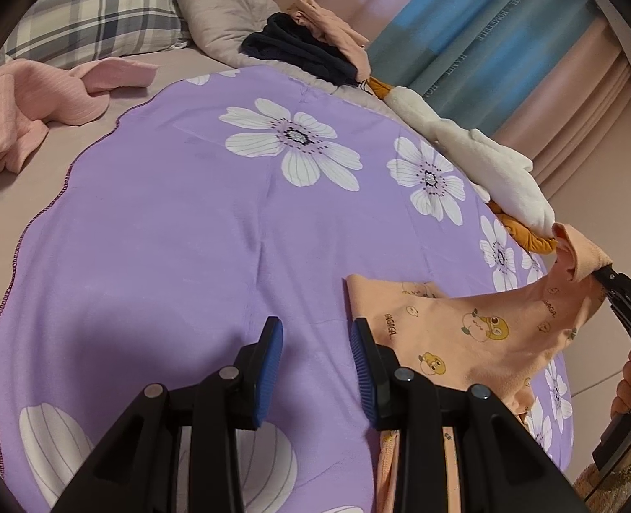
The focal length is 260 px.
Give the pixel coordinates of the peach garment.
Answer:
(467, 321)

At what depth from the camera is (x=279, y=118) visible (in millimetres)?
370

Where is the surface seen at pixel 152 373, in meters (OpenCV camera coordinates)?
(-0.088, 0.062, 0.108)

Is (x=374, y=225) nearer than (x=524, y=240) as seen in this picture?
Yes

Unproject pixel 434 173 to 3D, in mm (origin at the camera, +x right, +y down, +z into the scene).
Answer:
(278, -194, 534)

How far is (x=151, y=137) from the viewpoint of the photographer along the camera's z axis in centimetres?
20.6

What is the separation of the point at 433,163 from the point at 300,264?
492 millimetres

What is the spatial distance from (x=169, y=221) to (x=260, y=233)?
0.249ft

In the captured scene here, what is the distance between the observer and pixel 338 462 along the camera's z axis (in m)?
0.124

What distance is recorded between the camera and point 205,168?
22.1 cm

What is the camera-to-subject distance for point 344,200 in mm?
319

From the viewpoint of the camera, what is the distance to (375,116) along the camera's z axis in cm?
50.7

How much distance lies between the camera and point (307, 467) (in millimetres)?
115

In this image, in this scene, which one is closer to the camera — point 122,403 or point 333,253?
point 122,403

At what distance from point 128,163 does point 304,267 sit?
0.186 metres

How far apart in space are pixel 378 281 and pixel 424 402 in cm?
19.2

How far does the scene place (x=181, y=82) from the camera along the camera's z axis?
288 millimetres

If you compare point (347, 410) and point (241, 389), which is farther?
point (347, 410)
